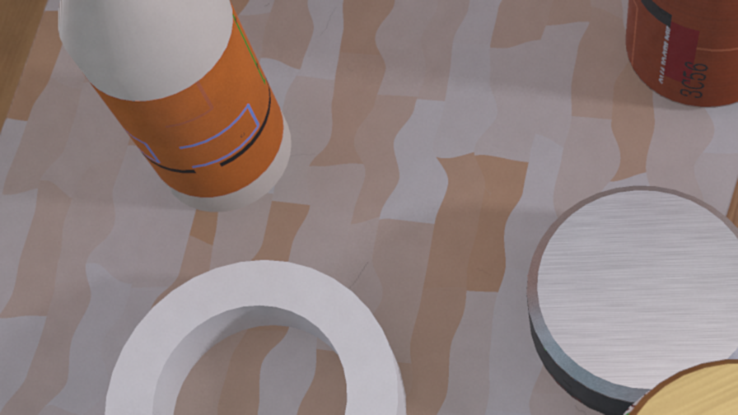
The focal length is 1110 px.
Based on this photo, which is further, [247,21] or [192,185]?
[247,21]

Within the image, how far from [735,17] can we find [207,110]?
19.7 cm

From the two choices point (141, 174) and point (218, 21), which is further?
point (141, 174)

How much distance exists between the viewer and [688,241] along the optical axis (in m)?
0.408

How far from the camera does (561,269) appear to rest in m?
0.412

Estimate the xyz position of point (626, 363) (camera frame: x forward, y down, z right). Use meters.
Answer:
(0.393, 0.055, 0.091)

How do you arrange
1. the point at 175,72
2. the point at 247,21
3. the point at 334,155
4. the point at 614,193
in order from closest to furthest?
1. the point at 175,72
2. the point at 614,193
3. the point at 334,155
4. the point at 247,21

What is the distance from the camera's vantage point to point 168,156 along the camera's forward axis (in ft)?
1.445

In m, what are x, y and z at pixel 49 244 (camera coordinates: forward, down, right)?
(0.493, 0.017, -0.141)

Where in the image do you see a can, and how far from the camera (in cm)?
(632, 293), 40.3 cm

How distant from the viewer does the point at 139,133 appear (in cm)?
42.8

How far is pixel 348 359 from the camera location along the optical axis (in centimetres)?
42.2

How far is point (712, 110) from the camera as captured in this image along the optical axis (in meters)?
0.468

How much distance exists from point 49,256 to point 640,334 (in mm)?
256

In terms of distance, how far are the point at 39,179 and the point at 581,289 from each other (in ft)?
0.832

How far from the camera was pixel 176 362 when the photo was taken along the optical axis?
17.43 inches

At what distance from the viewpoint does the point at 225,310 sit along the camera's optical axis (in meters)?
0.439

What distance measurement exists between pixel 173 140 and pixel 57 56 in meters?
0.141
